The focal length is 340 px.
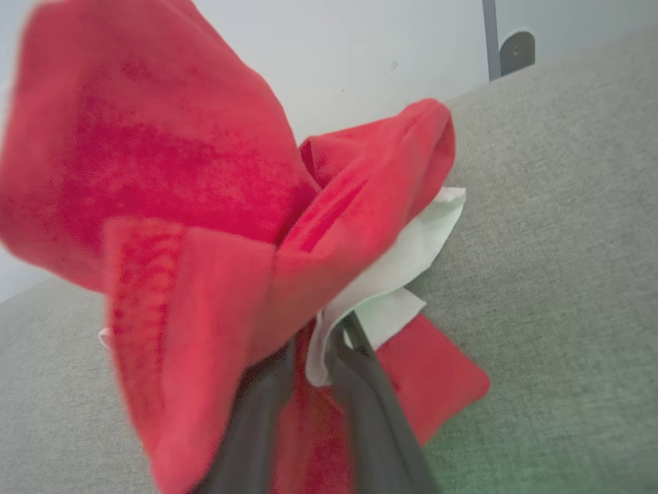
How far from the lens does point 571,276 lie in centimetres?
13.3

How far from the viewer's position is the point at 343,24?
1.219 feet

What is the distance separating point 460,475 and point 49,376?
301 mm

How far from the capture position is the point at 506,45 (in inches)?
17.76

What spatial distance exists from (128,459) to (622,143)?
11.44 inches

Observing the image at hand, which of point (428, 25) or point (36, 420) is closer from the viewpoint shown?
point (36, 420)

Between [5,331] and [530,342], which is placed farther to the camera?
[5,331]

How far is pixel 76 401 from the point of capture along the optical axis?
209 millimetres

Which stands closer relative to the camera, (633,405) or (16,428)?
(633,405)

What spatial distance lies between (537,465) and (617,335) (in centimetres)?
5.2

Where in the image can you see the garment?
(160,184)

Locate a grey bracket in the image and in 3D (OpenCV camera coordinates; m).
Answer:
[515,49], at (0.237, -0.251, 0.454)

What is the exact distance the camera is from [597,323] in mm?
120

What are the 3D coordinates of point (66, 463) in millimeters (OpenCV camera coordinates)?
(-156, 128, 178)

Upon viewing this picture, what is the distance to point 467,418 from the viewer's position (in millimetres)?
116

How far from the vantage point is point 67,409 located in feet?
0.682

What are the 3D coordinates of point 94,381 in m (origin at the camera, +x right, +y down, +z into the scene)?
(-0.160, 0.092, 0.213)

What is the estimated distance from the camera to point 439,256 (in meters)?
0.163

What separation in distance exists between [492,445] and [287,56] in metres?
0.407
